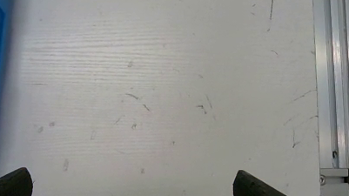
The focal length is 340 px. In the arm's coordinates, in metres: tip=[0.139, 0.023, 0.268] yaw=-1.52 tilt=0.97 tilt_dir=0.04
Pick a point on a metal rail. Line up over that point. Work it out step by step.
Metal rail: pixel (332, 57)
Spot straight below the gripper: (136, 171)
Offset right in the picture ≈ 0.264 m
Offset up in the picture ≈ 0.155 m
Picture right, in the arm's axes = (cos(yaw), sin(yaw)) = (cos(-1.52), sin(-1.52)) = (0.051, -0.999)
Picture up, in the arm's axes = (-sin(yaw), cos(yaw)) = (0.999, 0.051)
Move = offset right × picture right + offset up × picture up = 0.264 × (0.051, -0.999) + 0.155 × (0.999, 0.051) = (0.168, -0.256) m
Target = tip + move = (0.139, 0.023) + (0.168, -0.256) = (0.307, -0.233) m
Distance to move = √(0.168² + (-0.256)²) = 0.306 m
Lined up to begin with (within 0.02 m)? 0.306 ≥ 0.02, so no
